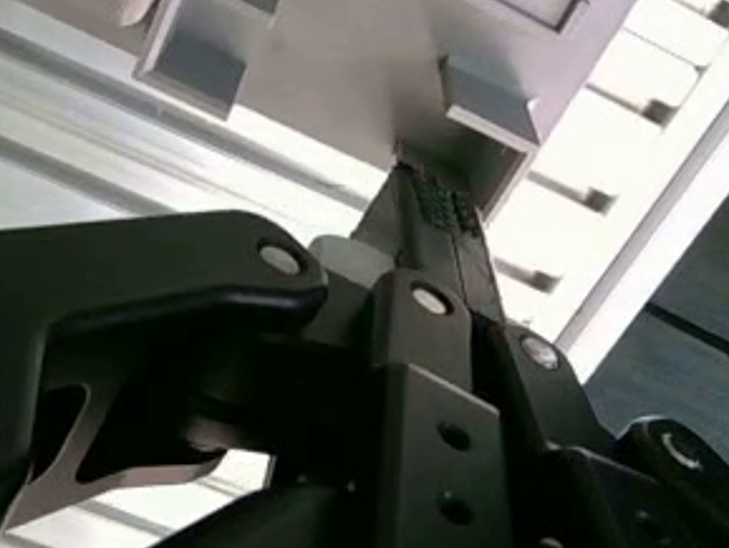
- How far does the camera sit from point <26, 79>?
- 36.0 centimetres
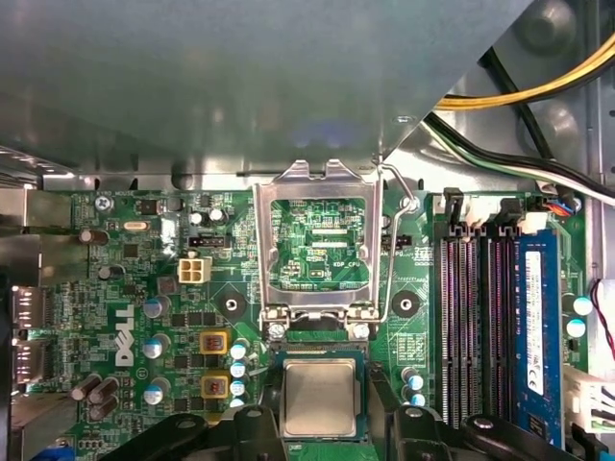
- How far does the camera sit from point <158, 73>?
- 7.3 centimetres
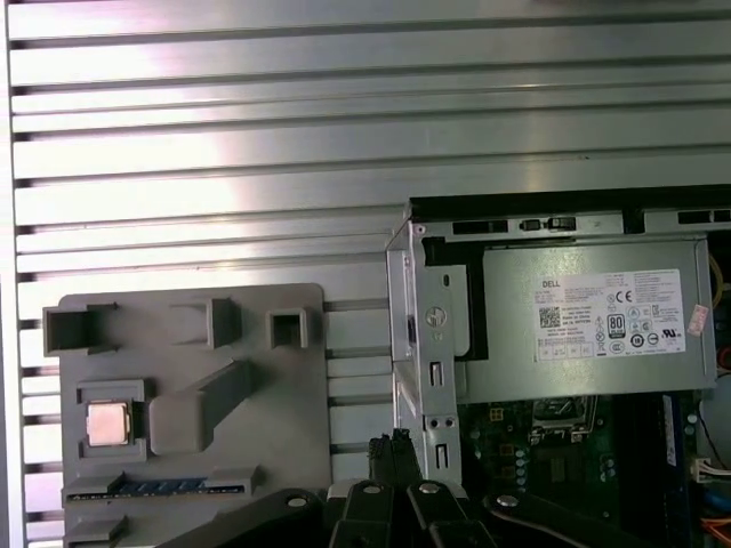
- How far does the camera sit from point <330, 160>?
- 38.7 centimetres
